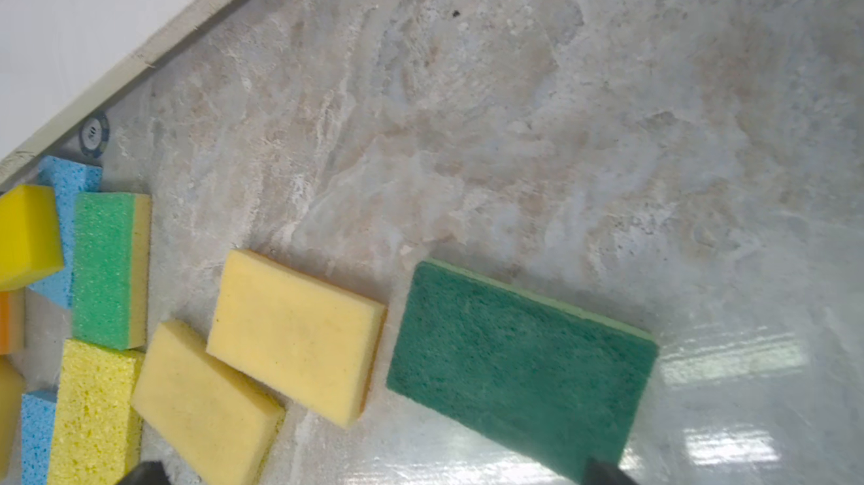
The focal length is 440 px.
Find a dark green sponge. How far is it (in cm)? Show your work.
Position in the image: (527, 367)
Edge pixels: (491, 439), (542, 296)
Size in pixels = √((542 - 491)² + (439 - 296)²) = 152 px
Actual size ≈ 7.3 cm
Depth = focal length × actual size / size in pixels = 440 × 7.3 / 152 = 21.1 cm
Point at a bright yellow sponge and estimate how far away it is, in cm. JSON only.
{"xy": [96, 438], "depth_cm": 35.6}
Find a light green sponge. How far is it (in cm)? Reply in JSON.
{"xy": [114, 215], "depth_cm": 34.8}
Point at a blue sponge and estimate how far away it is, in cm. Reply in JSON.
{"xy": [74, 177], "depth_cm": 38.1}
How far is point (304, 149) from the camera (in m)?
0.29
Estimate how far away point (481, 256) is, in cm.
24.3
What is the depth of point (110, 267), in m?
0.35
